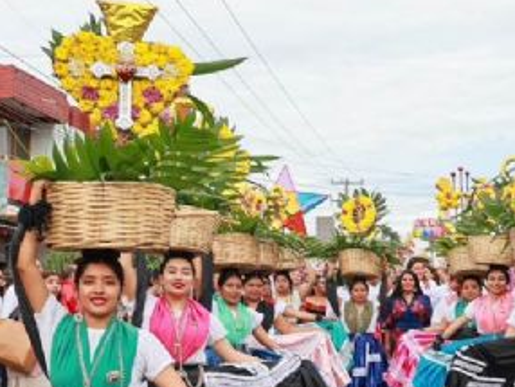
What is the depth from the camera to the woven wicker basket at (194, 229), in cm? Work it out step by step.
Edges: (171, 222), (218, 230)
True size across the view ≈ 30.1 cm
Size in pixels = √((218 - 171)² + (230 - 222)²) = 48 px
Focal length ≈ 1180 px
Depth = focal length × true size / size in pixels = 1180 × 30.1 / 48 = 740.0 cm
